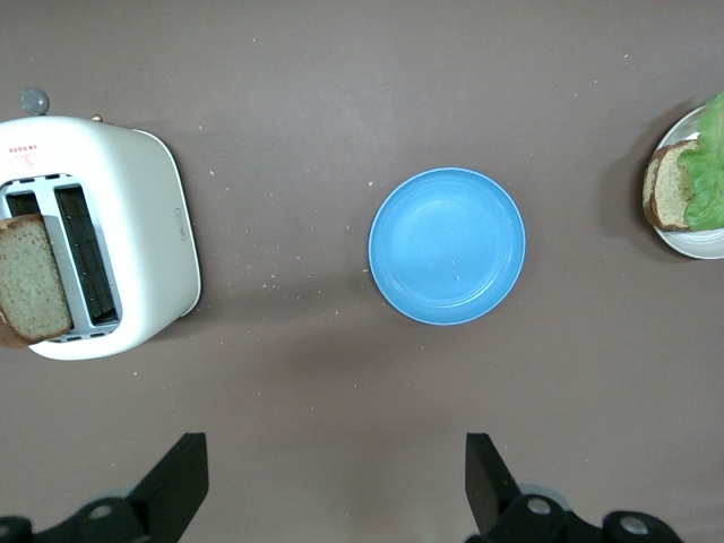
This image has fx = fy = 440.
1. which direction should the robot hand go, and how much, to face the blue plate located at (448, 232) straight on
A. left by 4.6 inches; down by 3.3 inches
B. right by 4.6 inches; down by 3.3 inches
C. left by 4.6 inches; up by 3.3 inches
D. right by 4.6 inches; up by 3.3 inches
D.
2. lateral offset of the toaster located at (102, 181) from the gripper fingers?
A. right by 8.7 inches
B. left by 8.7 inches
B.
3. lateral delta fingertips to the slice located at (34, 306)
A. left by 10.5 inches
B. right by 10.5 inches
A.
